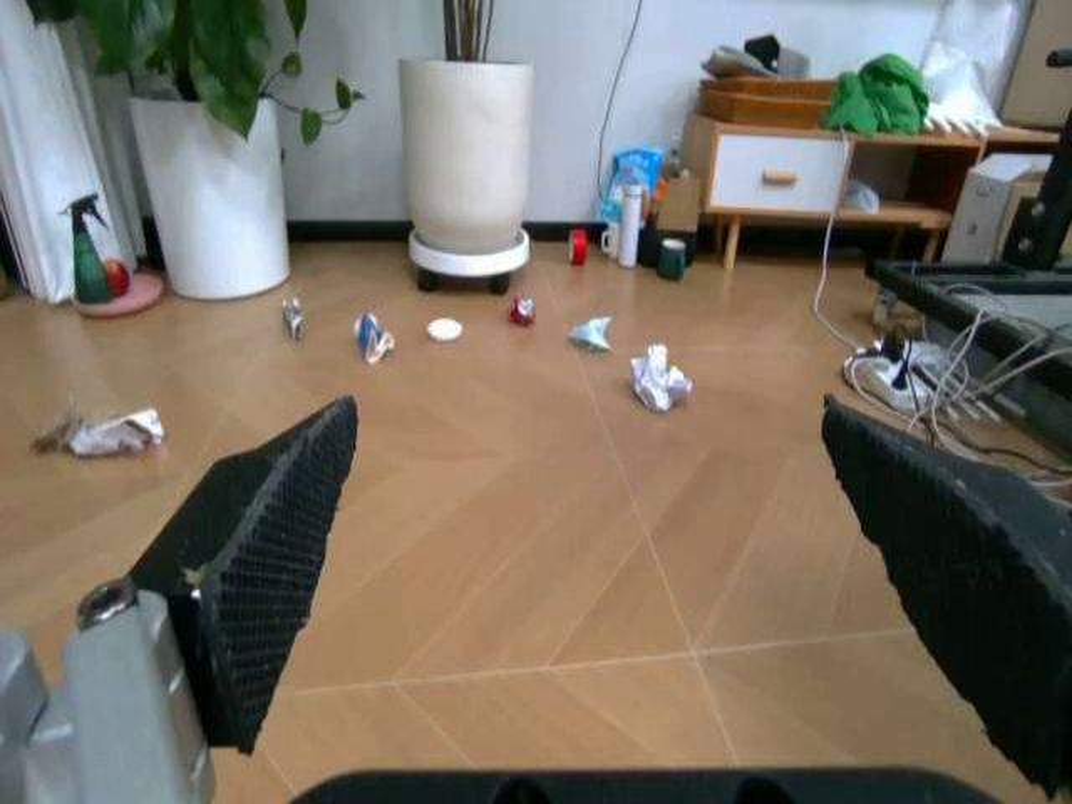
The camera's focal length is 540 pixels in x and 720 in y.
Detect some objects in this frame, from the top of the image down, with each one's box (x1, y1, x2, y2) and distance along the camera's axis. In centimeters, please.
1. green cloth: [822, 54, 930, 134]; 181.0 cm
2. large white plant pot: [400, 60, 533, 255]; 145.0 cm
3. large white plant pot: [131, 99, 290, 300]; 143.9 cm
4. wooden cabinet: [683, 116, 1057, 271]; 178.8 cm
5. white bottle: [618, 184, 645, 268]; 183.0 cm
6. green spray bottle: [64, 194, 114, 303]; 138.8 cm
7. red tape roll: [568, 228, 588, 266]; 185.6 cm
8. dark green cup: [657, 238, 687, 281]; 178.0 cm
9. crushed red can: [509, 296, 534, 327]; 146.4 cm
10. crumpled plastic wrapper: [281, 296, 305, 342]; 139.9 cm
11. crumpled plastic wrapper: [355, 313, 395, 365]; 130.4 cm
12. crumpled plastic wrapper: [568, 317, 611, 352]; 138.8 cm
13. white round lid: [427, 318, 462, 342]; 140.9 cm
14. crumpled plastic wrapper: [631, 343, 693, 414]; 117.8 cm
15. white power strip: [843, 355, 931, 414]; 126.5 cm
16. crumpled plastic wrapper: [32, 409, 164, 457]; 97.3 cm

